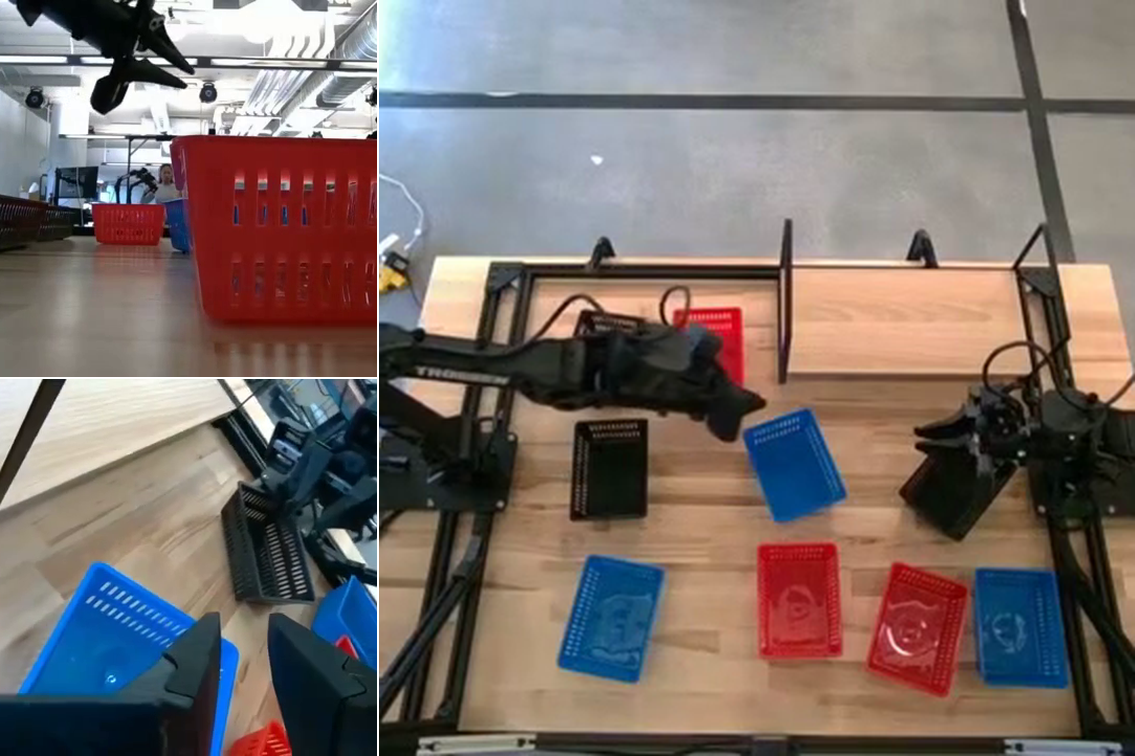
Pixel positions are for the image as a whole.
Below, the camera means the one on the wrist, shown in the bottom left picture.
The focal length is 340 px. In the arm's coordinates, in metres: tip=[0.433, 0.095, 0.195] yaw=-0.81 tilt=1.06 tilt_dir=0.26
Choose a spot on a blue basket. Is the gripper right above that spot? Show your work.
Blue basket: pixel (108, 640)
Spot straight below the gripper: (46, 705)
Error right in the picture ≈ 0.038 m
Error up in the picture ≈ 0.058 m
Picture right, in the arm's axes = (cos(yaw), sin(yaw)) = (cos(-0.81), sin(-0.81)) = (0.689, -0.724)
Picture up, in the arm's axes = (-sin(yaw), cos(yaw)) = (0.724, 0.689)
Move = error right × picture right + error up × picture up = 0.038 × (0.689, -0.724) + 0.058 × (0.724, 0.689) = (0.068, 0.012) m
Target = tip + move = (0.433, 0.095) + (0.068, 0.012) = (0.501, 0.107) m
Length of the move = √(0.068² + 0.012²) = 0.069 m
Lined up (within 0.02 m)? 0.069 ≥ 0.02, so no
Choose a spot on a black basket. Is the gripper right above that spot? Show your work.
Black basket: pixel (269, 562)
Spot straight below the gripper: (46, 705)
Error right in the picture ≈ 0.258 m
Error up in the picture ≈ 0.221 m
Picture right, in the arm's axes = (cos(yaw), sin(yaw)) = (cos(-0.81), sin(-0.81)) = (0.689, -0.724)
Picture up, in the arm's axes = (-sin(yaw), cos(yaw)) = (0.724, 0.689)
Move = error right × picture right + error up × picture up = 0.258 × (0.689, -0.724) + 0.221 × (0.724, 0.689) = (0.338, -0.035) m
Target = tip + move = (0.433, 0.095) + (0.338, -0.035) = (0.771, 0.060) m
Length of the move = √(0.338² + (-0.035)²) = 0.340 m
Lined up (within 0.02 m)? 0.340 ≥ 0.02, so no
